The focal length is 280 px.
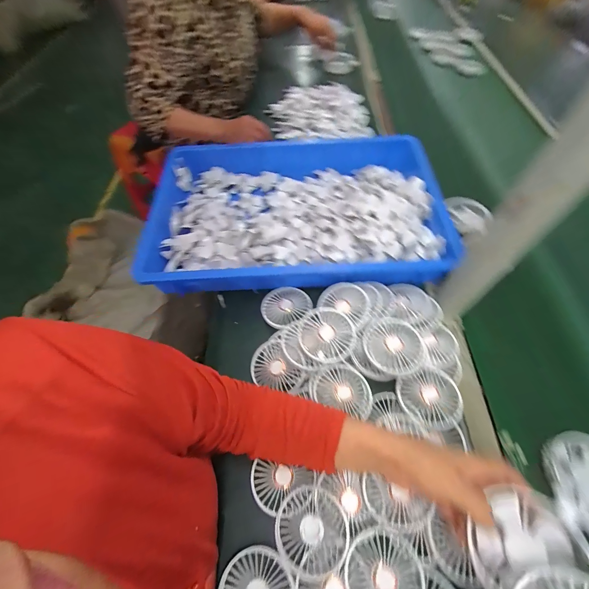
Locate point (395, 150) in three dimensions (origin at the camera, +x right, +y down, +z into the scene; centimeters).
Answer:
(24.5, -35.1, 69.4)

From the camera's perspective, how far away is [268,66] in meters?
1.073

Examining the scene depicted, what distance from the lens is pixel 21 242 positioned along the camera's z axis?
1.497 meters

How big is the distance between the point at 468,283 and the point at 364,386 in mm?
233

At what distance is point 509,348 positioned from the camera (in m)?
0.493

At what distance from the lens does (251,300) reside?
53.4 centimetres

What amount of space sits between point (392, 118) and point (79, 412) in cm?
170.2

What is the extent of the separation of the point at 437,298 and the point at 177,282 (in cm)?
46.0

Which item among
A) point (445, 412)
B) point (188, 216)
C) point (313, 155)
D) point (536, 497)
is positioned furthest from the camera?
point (313, 155)

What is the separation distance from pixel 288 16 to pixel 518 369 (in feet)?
4.229

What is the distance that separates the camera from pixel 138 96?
0.735 metres

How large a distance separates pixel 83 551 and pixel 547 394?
1.924 ft

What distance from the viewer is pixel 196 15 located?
2.299ft

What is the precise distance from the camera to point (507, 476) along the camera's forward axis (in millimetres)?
286

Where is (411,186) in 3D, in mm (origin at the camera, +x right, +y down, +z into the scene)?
(234, -216, 571)

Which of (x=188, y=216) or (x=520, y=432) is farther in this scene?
(x=188, y=216)

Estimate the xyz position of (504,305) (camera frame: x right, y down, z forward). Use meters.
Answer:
(0.374, 0.020, 0.509)

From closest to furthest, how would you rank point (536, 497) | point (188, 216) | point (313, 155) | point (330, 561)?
point (536, 497) < point (330, 561) < point (188, 216) < point (313, 155)

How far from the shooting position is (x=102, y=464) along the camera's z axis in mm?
183

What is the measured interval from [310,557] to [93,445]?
311 millimetres

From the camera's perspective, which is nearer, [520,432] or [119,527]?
[119,527]

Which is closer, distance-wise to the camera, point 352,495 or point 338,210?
point 352,495

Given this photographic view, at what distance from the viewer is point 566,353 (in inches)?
17.66
